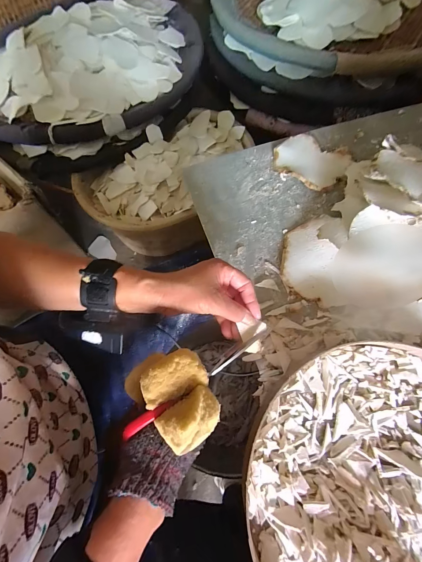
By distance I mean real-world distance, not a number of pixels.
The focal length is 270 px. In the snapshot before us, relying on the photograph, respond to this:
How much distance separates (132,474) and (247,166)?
1.551ft

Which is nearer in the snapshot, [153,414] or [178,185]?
[153,414]

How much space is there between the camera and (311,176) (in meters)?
0.466

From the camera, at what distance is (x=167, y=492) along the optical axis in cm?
22.9

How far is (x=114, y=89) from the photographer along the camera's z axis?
0.870 m

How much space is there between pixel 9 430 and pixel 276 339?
288mm

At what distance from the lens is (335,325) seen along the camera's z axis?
37.4cm

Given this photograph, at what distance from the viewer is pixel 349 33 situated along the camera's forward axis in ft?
2.521

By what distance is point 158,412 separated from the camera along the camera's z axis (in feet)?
0.780

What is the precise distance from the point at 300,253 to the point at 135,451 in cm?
32.4

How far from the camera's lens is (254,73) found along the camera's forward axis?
89.9 centimetres

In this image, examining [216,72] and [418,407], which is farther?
[216,72]

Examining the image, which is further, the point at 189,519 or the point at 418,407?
the point at 189,519

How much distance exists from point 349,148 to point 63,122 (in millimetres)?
841

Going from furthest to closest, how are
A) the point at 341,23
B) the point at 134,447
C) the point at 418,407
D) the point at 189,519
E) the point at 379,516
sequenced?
1. the point at 341,23
2. the point at 189,519
3. the point at 418,407
4. the point at 379,516
5. the point at 134,447

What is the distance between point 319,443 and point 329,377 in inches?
2.92

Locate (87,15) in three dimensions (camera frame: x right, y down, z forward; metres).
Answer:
(-0.412, -0.887, 0.899)

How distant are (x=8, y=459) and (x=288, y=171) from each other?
1.637 ft

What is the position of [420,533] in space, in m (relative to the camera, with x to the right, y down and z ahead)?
(0.205, 0.248, 0.264)

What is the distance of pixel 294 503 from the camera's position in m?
0.283

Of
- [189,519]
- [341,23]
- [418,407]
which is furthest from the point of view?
[341,23]

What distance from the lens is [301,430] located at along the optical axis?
1.008ft

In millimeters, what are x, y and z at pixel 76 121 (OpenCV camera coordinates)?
(-419, -499, 841)
